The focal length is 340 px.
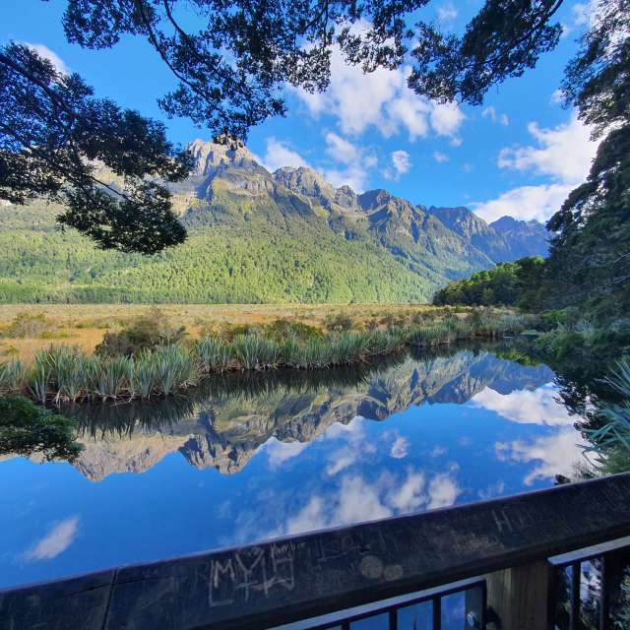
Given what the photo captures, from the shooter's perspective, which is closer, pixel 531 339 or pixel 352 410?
pixel 352 410

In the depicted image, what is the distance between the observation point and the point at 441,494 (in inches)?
136

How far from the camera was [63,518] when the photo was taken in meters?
3.06

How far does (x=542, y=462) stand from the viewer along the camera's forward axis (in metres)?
4.17

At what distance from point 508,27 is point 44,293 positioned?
58920 mm

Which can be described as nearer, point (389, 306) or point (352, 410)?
point (352, 410)

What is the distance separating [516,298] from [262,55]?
128 ft

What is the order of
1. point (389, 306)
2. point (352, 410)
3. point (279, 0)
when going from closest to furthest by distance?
point (279, 0) < point (352, 410) < point (389, 306)

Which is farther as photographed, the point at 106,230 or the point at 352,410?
the point at 352,410

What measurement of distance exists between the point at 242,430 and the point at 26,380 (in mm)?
4330

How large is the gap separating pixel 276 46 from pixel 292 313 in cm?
2768

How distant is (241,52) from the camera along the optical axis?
3.67 m

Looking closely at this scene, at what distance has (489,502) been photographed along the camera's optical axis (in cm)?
72

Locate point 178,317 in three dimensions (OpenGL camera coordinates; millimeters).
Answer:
(-9346, -169, -23297)

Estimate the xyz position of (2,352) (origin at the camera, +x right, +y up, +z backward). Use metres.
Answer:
(-8.26, -1.00, -8.98)

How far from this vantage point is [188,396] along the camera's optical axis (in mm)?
6965

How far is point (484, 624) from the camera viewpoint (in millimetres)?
789

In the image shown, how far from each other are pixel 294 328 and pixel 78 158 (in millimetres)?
8559

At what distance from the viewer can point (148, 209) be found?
475cm

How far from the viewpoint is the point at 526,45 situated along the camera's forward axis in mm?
3900

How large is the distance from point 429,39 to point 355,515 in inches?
217

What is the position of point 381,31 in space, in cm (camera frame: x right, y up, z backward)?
(73, 310, -372)

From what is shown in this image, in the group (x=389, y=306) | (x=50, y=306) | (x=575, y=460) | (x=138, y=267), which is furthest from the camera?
(x=138, y=267)
